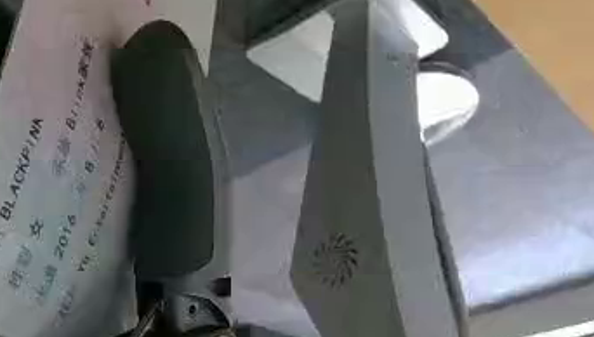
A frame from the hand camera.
please estimate depth for pixel x=481, y=40
I'd estimate 5.6 ft.
Which is more close to camera, pixel x=336, y=242 or pixel x=541, y=270?
Pixel x=336, y=242 is nearer the lens.
Depth estimate for pixel x=527, y=219, please.
I'd estimate 8.6 ft.
Give an estimate of the distance between pixel x=273, y=85 and pixel x=481, y=40.
The distance is about 1.5 ft.
From where this photo was taken, how far away is pixel x=256, y=19?
Depth: 5.0 ft.
distance from camera to pixel x=273, y=85?
It's about 5.6 ft away.
How far is pixel x=348, y=251 from me, looking through this camera?
4.2 ft, roughly.
